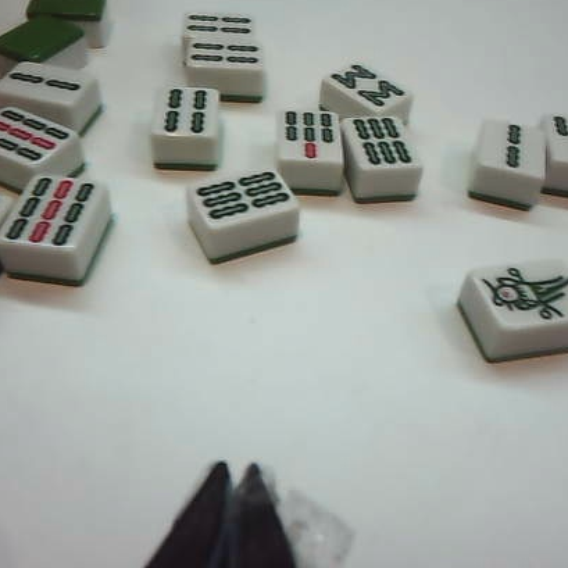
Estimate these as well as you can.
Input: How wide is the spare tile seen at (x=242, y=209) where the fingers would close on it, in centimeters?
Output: 4.8 cm
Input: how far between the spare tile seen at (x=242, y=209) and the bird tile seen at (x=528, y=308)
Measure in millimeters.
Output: 124 mm
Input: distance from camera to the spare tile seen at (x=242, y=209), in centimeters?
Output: 27.5 cm
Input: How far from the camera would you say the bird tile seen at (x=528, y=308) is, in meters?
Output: 0.246 m
